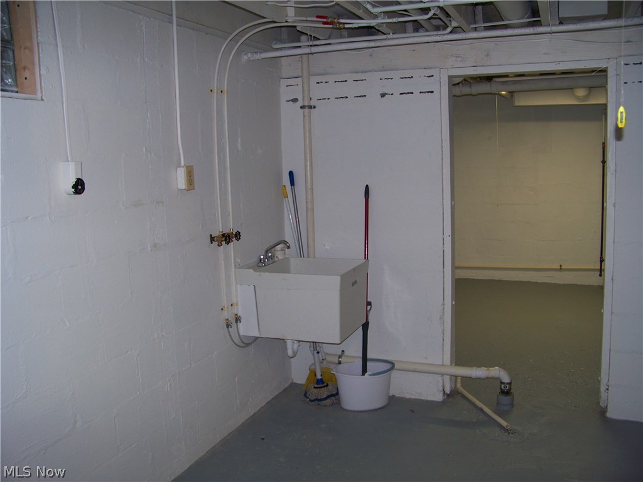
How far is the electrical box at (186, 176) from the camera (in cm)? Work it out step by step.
Edge pixels: (185, 165), (185, 190)
Actual span ~ 12.1 cm
Apparent span = 190 - 165 = 25 px
Focal length ~ 610 px
Distance = focal length * actual span / apparent span = 610 * 12.1 / 25 = 295.2 cm
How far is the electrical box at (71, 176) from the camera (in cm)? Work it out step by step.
Edge pixels: (72, 161), (72, 195)
Actual span ~ 12.3 cm
Apparent span = 195 - 161 = 34 px
Distance = focal length * actual span / apparent span = 610 * 12.3 / 34 = 220.7 cm
